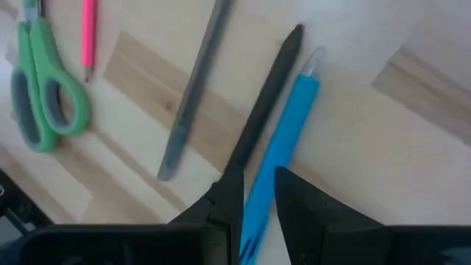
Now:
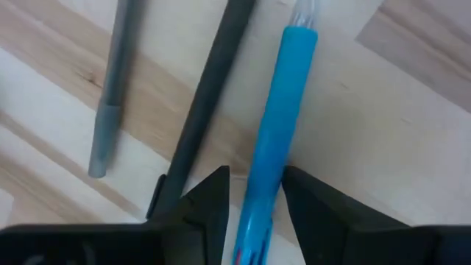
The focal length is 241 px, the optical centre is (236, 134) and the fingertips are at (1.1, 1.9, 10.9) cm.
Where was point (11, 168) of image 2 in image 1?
[95, 172]
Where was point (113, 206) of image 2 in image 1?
[171, 206]
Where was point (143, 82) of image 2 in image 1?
[207, 110]
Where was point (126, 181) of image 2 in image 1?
[185, 185]
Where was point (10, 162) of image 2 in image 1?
[95, 166]
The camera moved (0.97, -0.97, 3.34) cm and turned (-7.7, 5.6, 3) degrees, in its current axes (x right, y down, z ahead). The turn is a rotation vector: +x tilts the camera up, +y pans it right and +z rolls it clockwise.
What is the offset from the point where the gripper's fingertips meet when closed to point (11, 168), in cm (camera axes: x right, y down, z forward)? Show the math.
In image 1: (95, 172)
Lens distortion: small
Without the rotation = (95, 172) rotated by (7.7, -5.6, -3) degrees = (65, 149)
Shift in x = 65 - 11 = 54 px
Pixels from centre = 65 - 236 = -171 px
Depth = (focal length * move right - pixels from centre * move ahead) / shift = (241 * 0.97 - (-171) * 3.34) / 54 = (233.77 - (-571.14)) / 54 = 804.91 / 54 = 14.9 cm
Right of the camera ~ -14.1 cm
Down from the camera ~ 2.1 cm
From the fingertips = (right, down, depth) - fingertips = (-14.1, 2.1, 14.9) - (1.1, 1.9, 10.9) = (-15.2, 0.2, 4.0) cm
Would closing now pinch that exact spot? no
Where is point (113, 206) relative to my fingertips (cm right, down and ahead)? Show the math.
In image 1: (171, 206)
Lens distortion: small
Without the rotation = (171, 206) rotated by (7.7, -5.6, -3) degrees = (151, 177)
Shift in x = 151 - 113 = 38 px
Pixels from centre = 151 - 236 = -85 px
Depth = (focal length * move right - pixels from centre * move ahead) / shift = (241 * 0.97 - (-85) * 3.34) / 38 = (233.77 - (-283.9)) / 38 = 517.67 / 38 = 13.6 cm
Right of the camera = (x - centre x) * depth / focal length = (113 - 236) * 13.6 / 241 = -6.9 cm
Down from the camera = (y - centre y) * depth / focal length = (206 - 134) * 13.6 / 241 = 4.1 cm
From the fingertips = (right, down, depth) - fingertips = (-6.9, 4.1, 13.6) - (1.1, 1.9, 10.9) = (-8.0, 2.2, 2.7) cm
Would closing now pinch that exact spot? no
